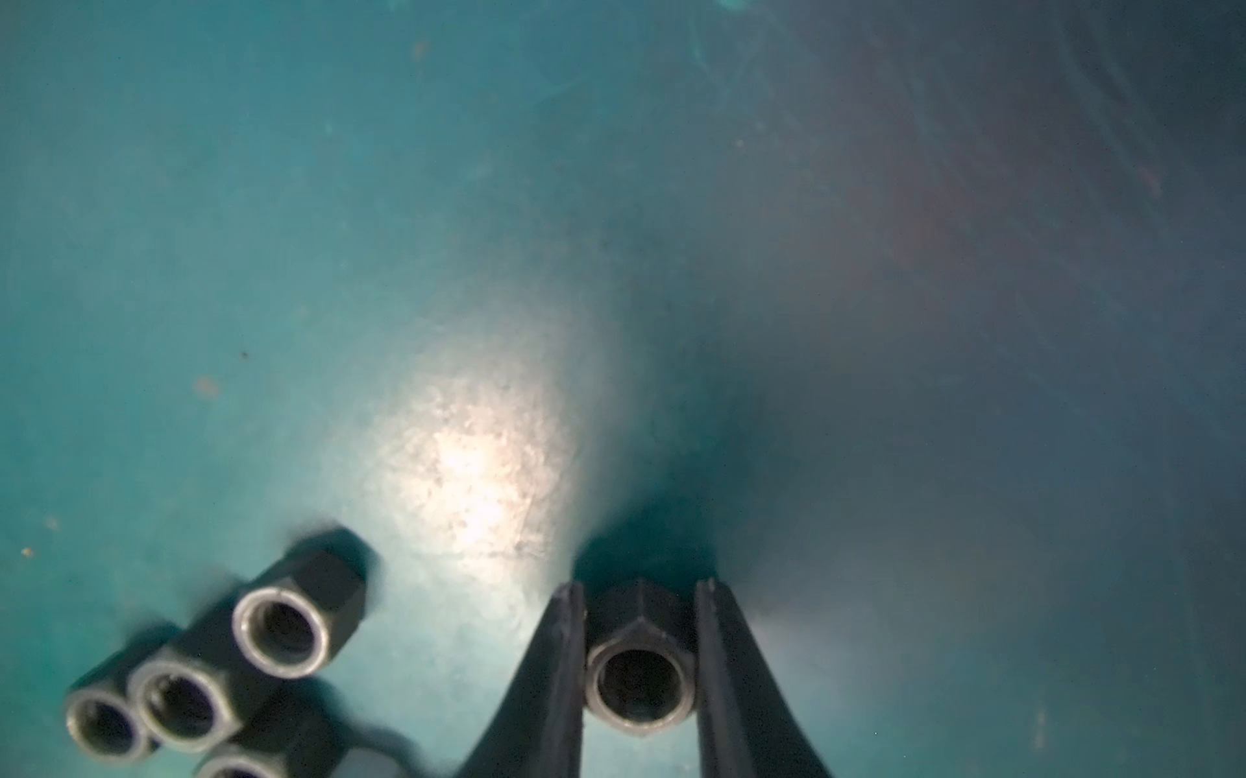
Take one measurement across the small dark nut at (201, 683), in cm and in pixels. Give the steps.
Physical size ≈ 2.3 cm
Edges: (170, 642), (236, 731)
Apparent size = √((236 - 170)² + (731 - 642)²) = 111 px
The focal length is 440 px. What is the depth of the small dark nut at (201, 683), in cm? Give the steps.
Depth = focal length · physical size / apparent size = 440 · 2.3 / 111 = 9.1 cm
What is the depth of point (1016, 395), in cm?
8.3
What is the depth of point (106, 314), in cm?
9.1
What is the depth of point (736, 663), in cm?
7.0
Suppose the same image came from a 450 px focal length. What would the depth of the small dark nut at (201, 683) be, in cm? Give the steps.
Depth = focal length · physical size / apparent size = 450 · 2.3 / 111 = 9.3 cm
